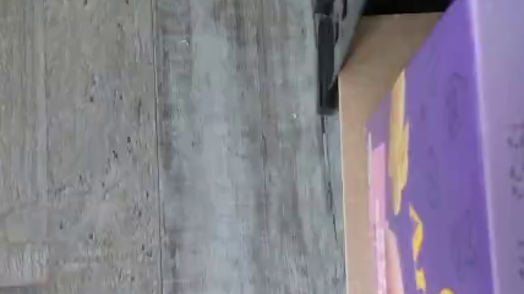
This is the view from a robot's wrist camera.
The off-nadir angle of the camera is 6 deg.
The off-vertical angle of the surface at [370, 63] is 88 deg.
